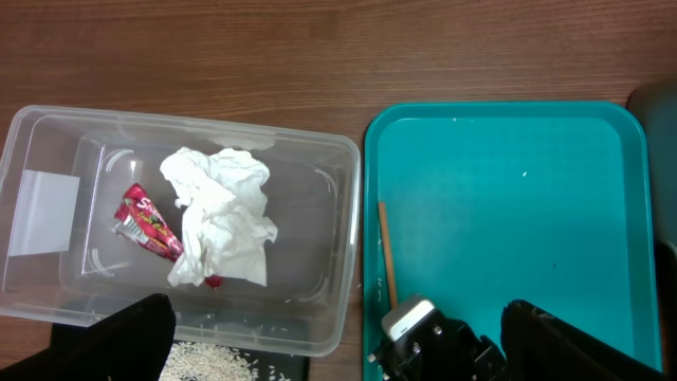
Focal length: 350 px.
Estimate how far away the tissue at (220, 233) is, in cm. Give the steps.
True span ≈ 12.7 cm
Edges: (215, 154), (224, 277)
Span in pixels = √((224 − 215)² + (277 − 154)²) = 123 px
Depth = focal length × true span / span in pixels = 350 × 12.7 / 123 = 36.1 cm
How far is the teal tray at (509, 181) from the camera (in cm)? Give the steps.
True span ≈ 30.2 cm
Edges: (364, 235), (651, 235)
Span in pixels = 651 − 364 = 287 px
Depth = focal length × true span / span in pixels = 350 × 30.2 / 287 = 36.8 cm
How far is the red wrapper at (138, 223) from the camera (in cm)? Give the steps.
True span ≈ 7.2 cm
Edges: (122, 200), (161, 256)
Span in pixels = √((161 − 122)² + (256 − 200)²) = 68 px
Depth = focal length × true span / span in pixels = 350 × 7.2 / 68 = 37.1 cm
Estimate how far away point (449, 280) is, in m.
0.376
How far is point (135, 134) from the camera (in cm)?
35.7
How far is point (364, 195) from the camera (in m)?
0.380
